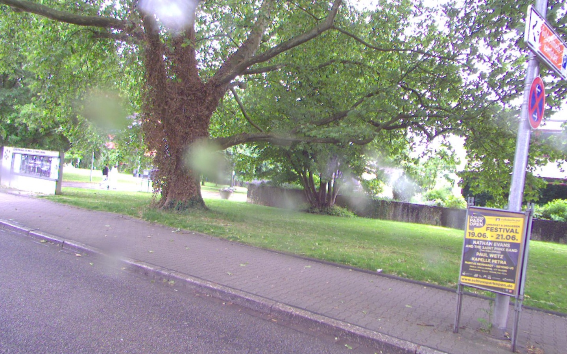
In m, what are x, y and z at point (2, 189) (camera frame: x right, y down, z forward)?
(-12.68, 0.57, 18.30)

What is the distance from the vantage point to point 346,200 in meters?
27.2

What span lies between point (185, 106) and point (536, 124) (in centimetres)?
1119

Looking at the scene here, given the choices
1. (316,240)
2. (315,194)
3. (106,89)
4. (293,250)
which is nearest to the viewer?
(293,250)

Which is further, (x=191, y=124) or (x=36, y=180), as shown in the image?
(x=36, y=180)

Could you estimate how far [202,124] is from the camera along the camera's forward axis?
13.7 metres

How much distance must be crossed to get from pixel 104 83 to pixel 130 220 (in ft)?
37.7

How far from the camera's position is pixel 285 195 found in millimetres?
29314

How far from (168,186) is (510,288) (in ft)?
38.5

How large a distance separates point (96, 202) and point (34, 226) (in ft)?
18.2

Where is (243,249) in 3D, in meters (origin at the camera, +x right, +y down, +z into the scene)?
(-0.91, 1.61, 8.88)

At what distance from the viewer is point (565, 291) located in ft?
22.7

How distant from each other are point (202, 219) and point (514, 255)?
32.0ft

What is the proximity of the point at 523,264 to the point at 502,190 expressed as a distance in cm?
1496

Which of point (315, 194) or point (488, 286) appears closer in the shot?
point (488, 286)

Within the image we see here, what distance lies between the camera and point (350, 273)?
738cm

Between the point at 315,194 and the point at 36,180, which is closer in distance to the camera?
the point at 36,180

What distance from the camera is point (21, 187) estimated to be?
59.9 ft

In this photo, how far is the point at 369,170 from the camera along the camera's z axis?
2435 cm

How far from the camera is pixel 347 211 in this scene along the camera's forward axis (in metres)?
26.6

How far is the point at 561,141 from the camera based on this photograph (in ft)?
44.2

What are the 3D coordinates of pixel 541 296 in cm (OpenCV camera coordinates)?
(446, 199, 636)

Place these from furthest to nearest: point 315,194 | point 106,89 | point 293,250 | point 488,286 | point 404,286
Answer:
point 315,194, point 106,89, point 293,250, point 404,286, point 488,286
